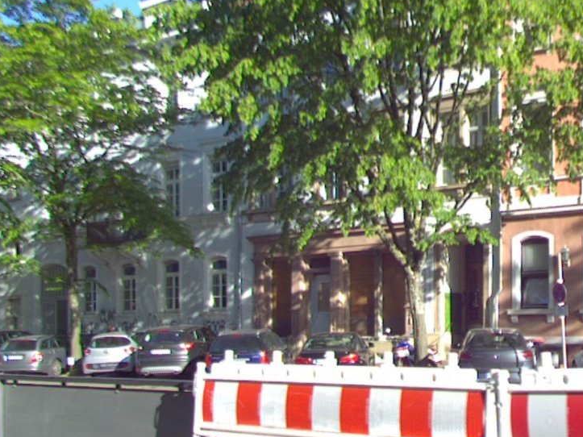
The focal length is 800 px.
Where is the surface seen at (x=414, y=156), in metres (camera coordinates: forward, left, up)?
(18.52, -2.84, 1.37)

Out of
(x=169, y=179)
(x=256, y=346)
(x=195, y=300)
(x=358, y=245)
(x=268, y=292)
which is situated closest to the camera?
(x=256, y=346)

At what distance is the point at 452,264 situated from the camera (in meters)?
25.4

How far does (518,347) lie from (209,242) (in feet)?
56.8

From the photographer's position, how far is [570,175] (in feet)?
68.7

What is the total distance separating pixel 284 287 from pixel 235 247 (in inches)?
104

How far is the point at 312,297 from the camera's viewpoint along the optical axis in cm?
2889

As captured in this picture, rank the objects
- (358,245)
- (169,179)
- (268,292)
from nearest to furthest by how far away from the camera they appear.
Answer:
(358,245) < (268,292) < (169,179)

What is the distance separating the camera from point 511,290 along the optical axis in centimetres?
2300

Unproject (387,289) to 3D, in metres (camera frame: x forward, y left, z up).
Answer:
(26.51, -3.18, -2.26)

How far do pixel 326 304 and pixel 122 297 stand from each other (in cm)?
1082

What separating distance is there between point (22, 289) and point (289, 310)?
16.4m

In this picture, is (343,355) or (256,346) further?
(256,346)

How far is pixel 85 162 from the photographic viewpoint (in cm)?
3149

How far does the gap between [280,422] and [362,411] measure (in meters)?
2.66

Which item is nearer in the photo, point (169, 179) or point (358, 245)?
point (358, 245)

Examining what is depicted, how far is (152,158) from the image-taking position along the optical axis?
114 ft

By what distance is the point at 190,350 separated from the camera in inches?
952

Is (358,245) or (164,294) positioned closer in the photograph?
(358,245)

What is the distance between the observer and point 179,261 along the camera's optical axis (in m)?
33.2

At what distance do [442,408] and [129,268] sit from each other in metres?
22.6

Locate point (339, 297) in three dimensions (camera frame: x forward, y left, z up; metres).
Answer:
(27.39, -1.66, -2.57)

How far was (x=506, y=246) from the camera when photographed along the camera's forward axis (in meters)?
23.3
